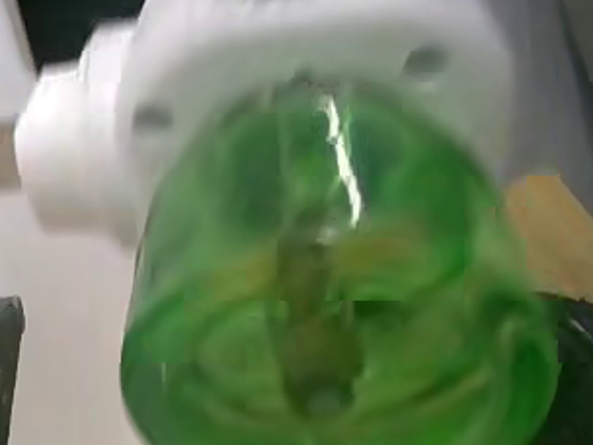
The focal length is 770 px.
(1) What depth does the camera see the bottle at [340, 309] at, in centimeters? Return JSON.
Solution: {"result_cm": 8}
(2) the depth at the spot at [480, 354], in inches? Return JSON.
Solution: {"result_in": 3}
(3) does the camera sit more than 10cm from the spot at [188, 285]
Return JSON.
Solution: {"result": false}
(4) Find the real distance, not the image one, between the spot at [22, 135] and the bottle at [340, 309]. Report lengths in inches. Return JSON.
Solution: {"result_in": 3}
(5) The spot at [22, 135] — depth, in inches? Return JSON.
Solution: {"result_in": 5}
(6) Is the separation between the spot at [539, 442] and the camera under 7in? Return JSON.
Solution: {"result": true}
